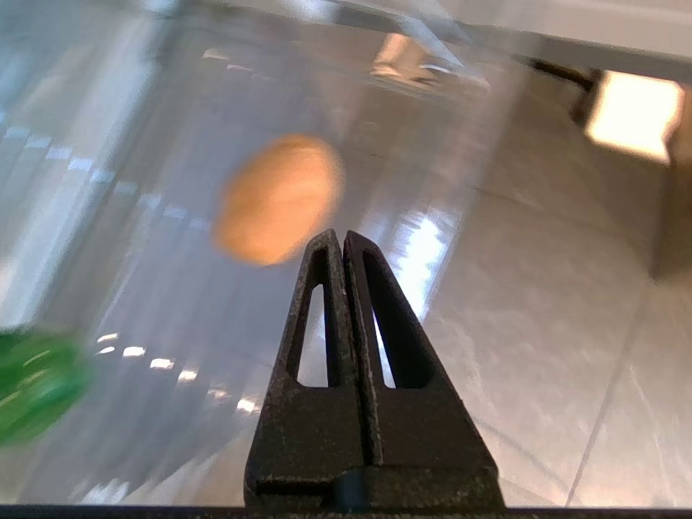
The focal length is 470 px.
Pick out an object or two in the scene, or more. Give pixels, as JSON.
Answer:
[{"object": "clear drawer", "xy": [55, 179]}]

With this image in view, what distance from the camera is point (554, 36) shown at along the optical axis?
38.0 cm

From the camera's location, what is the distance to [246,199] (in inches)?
11.73

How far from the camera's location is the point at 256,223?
295mm

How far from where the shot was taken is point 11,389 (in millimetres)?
286

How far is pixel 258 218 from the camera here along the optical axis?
296 mm
